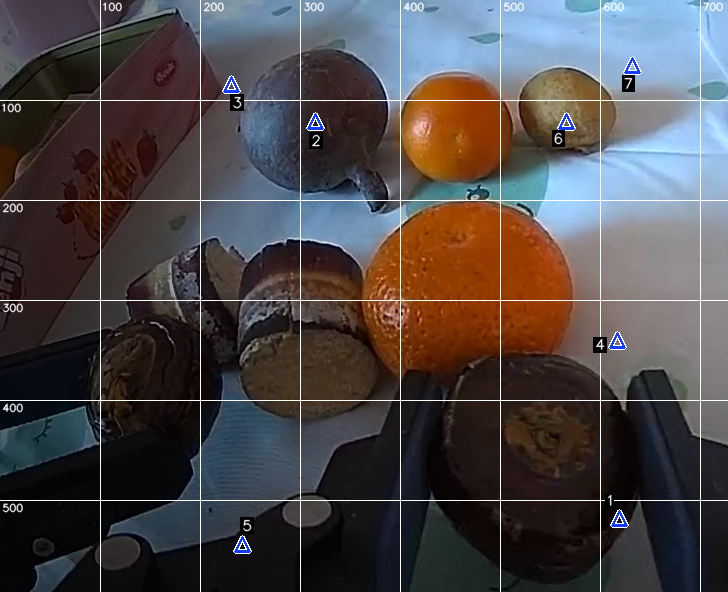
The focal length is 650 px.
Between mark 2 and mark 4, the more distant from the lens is mark 2.
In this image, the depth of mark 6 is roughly eighteen centimetres.
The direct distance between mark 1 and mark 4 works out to five centimetres.
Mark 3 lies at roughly thirty-one centimetres from the camera.
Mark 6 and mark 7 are six centimetres apart.
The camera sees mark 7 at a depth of twenty centimetres.
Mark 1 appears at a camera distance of ten centimetres.
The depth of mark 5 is eight centimetres.
